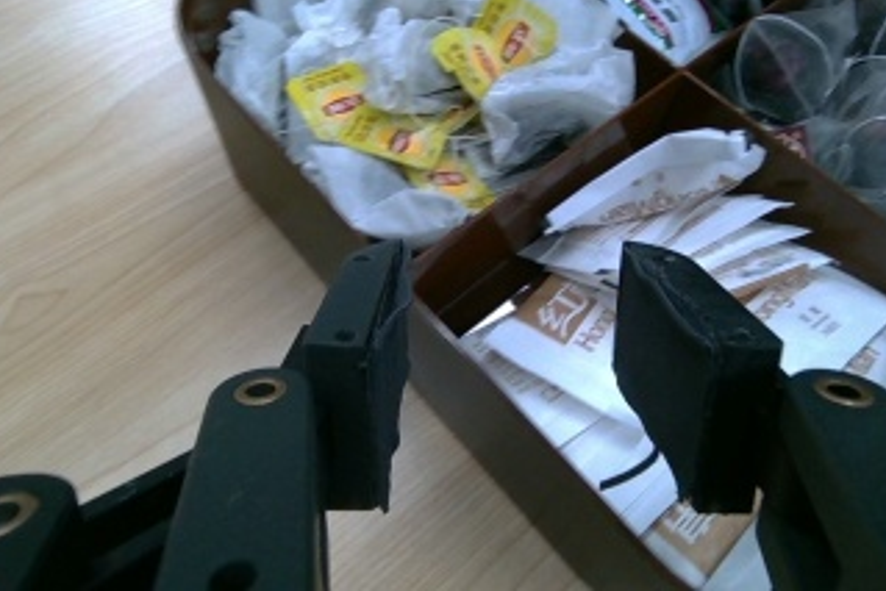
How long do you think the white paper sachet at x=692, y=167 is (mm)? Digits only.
59

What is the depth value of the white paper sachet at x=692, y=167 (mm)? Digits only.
176

